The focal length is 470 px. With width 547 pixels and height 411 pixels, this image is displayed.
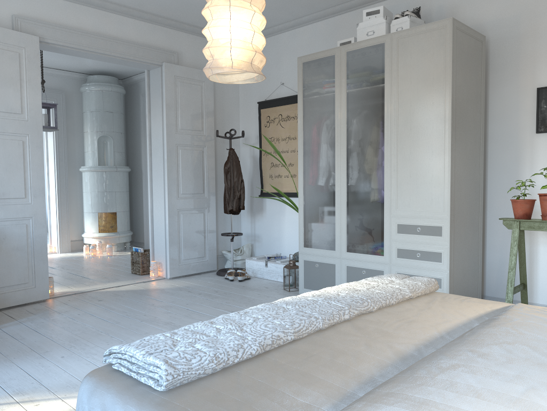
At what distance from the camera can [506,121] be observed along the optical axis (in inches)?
149

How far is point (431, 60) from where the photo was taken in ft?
11.2

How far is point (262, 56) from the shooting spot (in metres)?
2.42

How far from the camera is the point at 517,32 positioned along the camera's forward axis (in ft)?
12.1

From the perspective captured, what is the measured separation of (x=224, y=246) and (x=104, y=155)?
2887 mm

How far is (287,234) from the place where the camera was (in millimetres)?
5493

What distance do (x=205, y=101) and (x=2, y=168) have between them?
232 centimetres

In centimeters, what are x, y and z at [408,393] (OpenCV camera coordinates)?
(28, 38, 100)

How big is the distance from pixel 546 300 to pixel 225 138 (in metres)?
3.80

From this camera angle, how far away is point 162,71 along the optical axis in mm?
5146

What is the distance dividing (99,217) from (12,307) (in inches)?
132

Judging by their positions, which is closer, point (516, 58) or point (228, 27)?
point (228, 27)

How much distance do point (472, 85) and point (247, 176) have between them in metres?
3.00

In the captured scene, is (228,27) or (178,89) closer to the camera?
(228,27)

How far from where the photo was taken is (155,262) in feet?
17.4

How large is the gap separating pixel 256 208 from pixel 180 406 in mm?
4793

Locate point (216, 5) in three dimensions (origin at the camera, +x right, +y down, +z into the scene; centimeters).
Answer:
(-28, -103, 233)

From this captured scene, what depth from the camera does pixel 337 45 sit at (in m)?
4.17

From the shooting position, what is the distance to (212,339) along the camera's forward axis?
4.38 feet

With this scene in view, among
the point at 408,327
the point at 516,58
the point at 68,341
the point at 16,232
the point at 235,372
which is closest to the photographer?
the point at 235,372

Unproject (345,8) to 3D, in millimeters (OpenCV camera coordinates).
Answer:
(721, -2041, 4715)

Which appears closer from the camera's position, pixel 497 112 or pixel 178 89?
pixel 497 112

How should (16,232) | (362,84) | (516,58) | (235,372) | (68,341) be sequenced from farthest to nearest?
(362,84)
(16,232)
(516,58)
(68,341)
(235,372)
